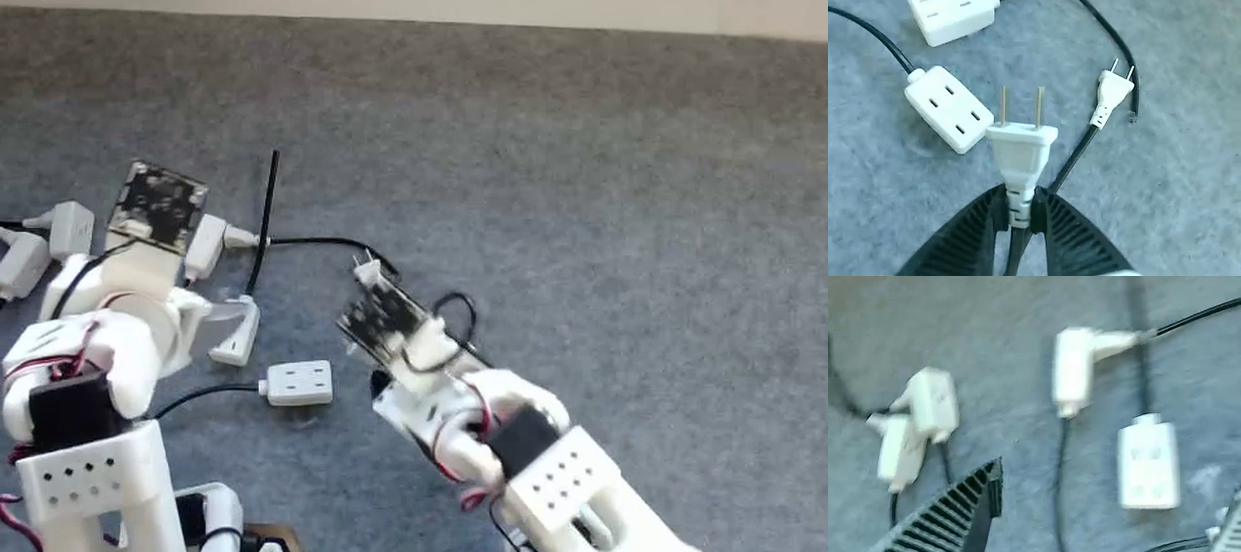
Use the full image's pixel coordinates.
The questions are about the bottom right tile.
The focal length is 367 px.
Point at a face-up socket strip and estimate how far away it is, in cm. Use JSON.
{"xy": [1148, 466], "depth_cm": 23.0}
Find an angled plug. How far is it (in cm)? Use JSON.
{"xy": [1077, 363], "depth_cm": 25.9}
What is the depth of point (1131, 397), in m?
0.265
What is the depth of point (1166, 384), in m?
0.257
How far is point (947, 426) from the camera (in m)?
0.302
